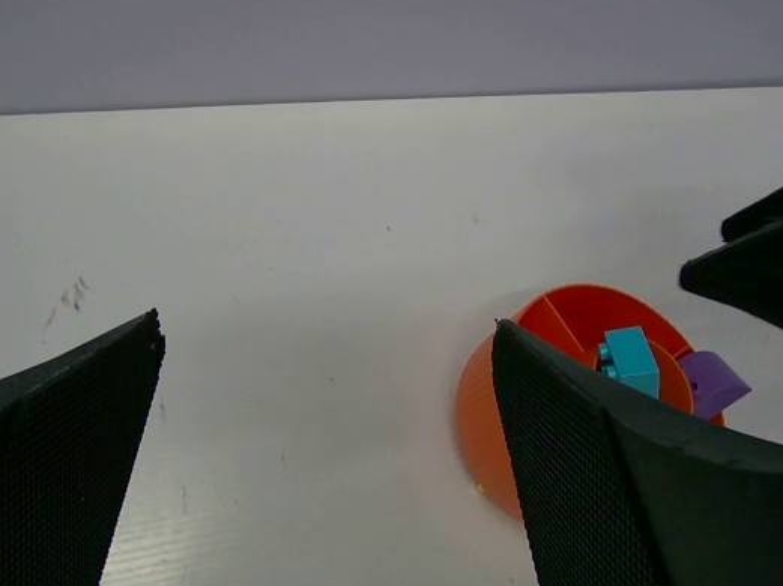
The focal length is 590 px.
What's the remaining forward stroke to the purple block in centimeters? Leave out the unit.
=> 7.9
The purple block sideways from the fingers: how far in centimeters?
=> right 22.0
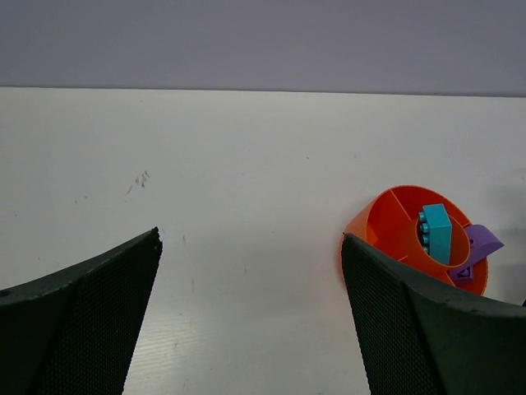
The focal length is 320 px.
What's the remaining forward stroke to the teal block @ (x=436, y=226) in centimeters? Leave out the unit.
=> 9.2
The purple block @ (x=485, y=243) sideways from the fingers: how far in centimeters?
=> right 24.1
